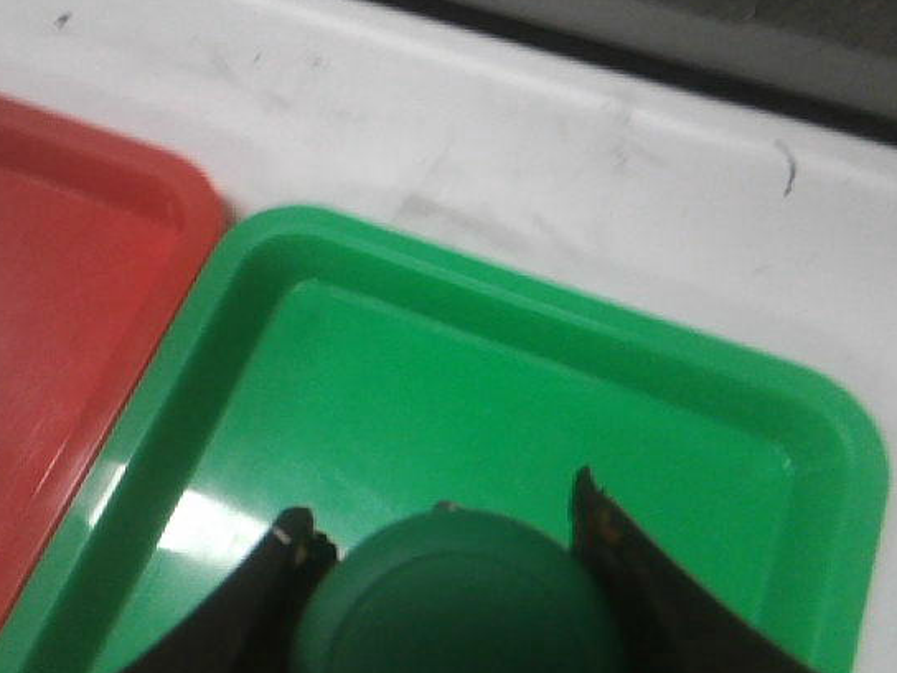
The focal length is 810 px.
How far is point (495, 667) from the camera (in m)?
0.086
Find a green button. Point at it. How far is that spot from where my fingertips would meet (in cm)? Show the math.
Where the fingertips would meet: at (454, 566), depth ≈ 11.7 cm
Green button: at (464, 644), depth ≈ 8.7 cm
Forward = object depth - fingertip depth = 8.7 - 11.7 = -3.0 cm
Right of the fingertips ≈ 0.0 cm
Down from the fingertips ≈ 0.0 cm
Distance = √(forward² + right² + down²) = √((-3.0)² + 0.0² + 0.0²) = 3.0 cm
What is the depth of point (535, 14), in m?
0.375
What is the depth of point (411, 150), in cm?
36.7
